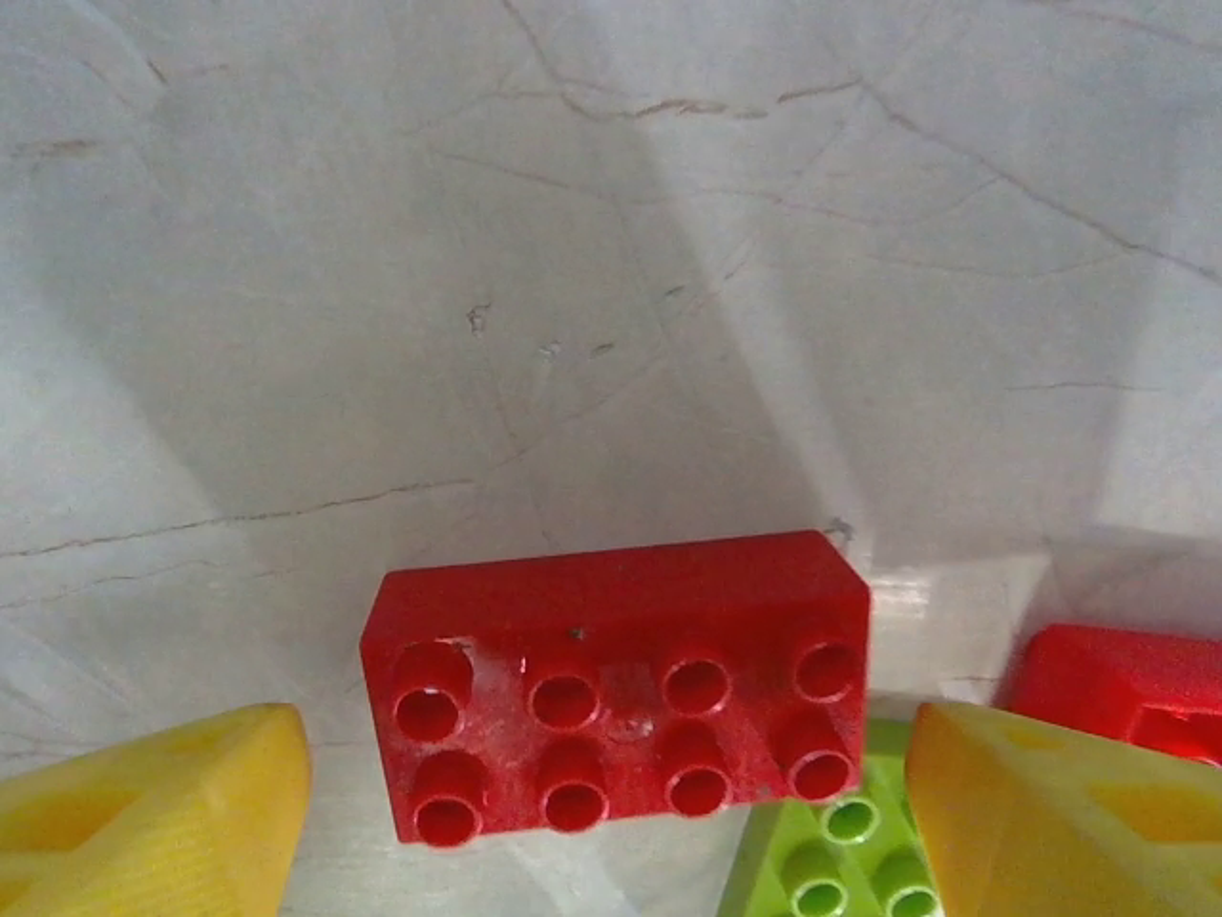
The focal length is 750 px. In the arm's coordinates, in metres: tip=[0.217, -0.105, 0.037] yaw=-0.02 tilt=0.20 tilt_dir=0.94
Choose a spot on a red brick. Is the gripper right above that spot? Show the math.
Red brick: at (621, 690)
Going straight down, the gripper lands at: (603, 729)
Offset right in the picture ≈ 0.003 m
Offset up in the picture ≈ 0.006 m
Picture right, in the arm's axes = (cos(yaw), sin(yaw)) = (cos(-0.02), sin(-0.02)) = (1.000, -0.020)
Picture up, in the arm's axes = (-sin(yaw), cos(yaw)) = (0.020, 1.000)
Move = offset right × picture right + offset up × picture up = 0.003 × (1.000, -0.020) + 0.006 × (0.020, 1.000) = (0.003, 0.006) m
New position = tip + move = (0.217, -0.105) + (0.003, 0.006) = (0.220, -0.099) m
Distance to move = √(0.003² + 0.006²) = 0.007 m
Lined up (within 0.02 m)? 0.007 < 0.02, so yes
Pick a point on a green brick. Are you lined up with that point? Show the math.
Green brick: at (841, 866)
Going straight down, the gripper lands at: (603, 729)
Offset right in the picture ≈ 0.039 m
Offset up in the picture ≈ -0.035 m
Picture right, in the arm's axes = (cos(yaw), sin(yaw)) = (cos(-0.02), sin(-0.02)) = (1.000, -0.020)
Picture up, in the arm's axes = (-sin(yaw), cos(yaw)) = (0.020, 1.000)
Move = offset right × picture right + offset up × picture up = 0.039 × (1.000, -0.020) + (-0.035) × (0.020, 1.000) = (0.038, -0.036) m
New position = tip + move = (0.217, -0.105) + (0.038, -0.036) = (0.255, -0.141) m
Distance to move = √(0.038² + (-0.036)²) = 0.052 m
Lined up (within 0.02 m)? 0.052 ≥ 0.02, so no
